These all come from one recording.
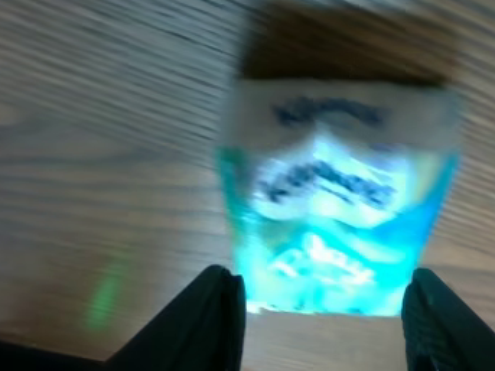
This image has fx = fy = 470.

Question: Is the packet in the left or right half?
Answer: Right

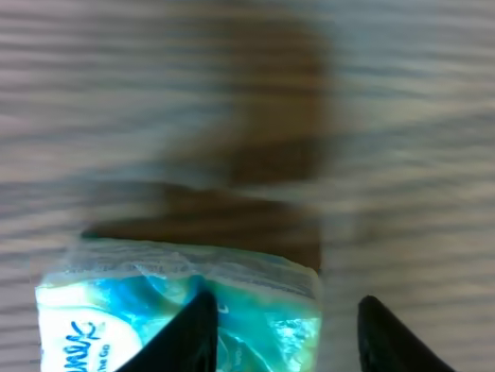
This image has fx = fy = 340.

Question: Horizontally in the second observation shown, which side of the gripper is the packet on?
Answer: Left

